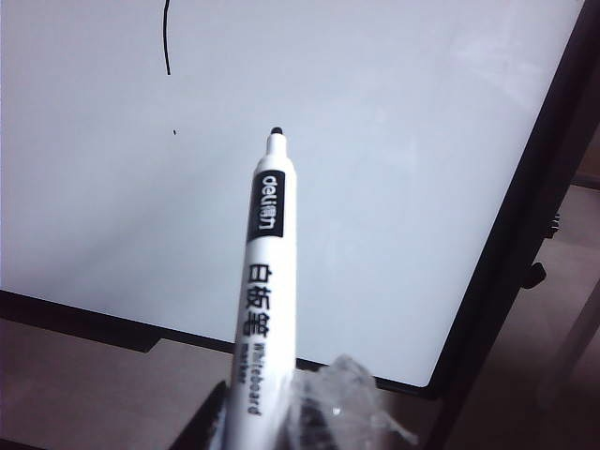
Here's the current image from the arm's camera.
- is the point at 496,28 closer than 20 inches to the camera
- Yes.
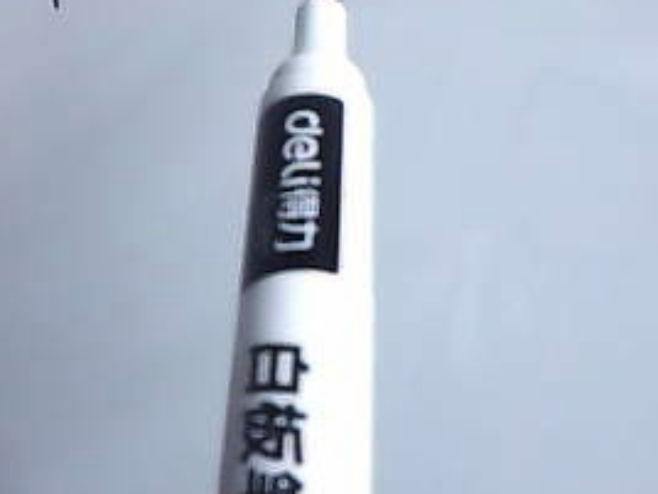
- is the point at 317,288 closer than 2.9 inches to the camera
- No.
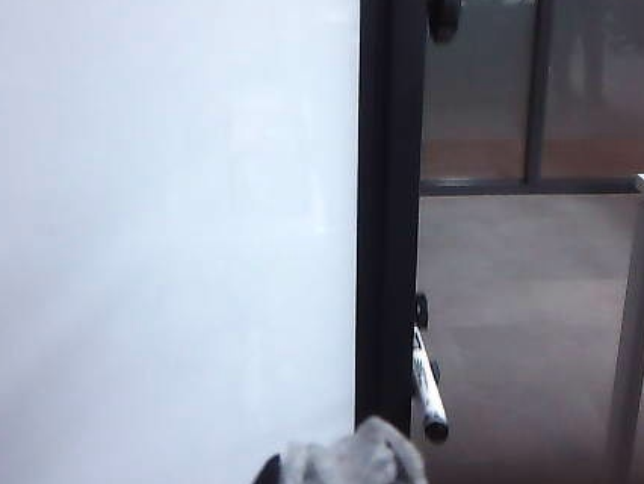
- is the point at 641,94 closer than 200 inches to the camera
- Yes.
